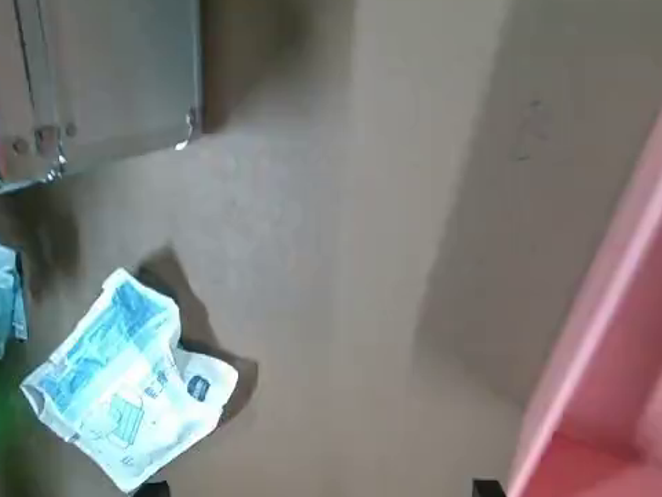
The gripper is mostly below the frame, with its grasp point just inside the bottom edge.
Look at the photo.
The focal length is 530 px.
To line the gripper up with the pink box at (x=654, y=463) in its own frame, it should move 19.2 cm to the right and 6.5 cm down.
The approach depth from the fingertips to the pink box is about 16.5 cm.
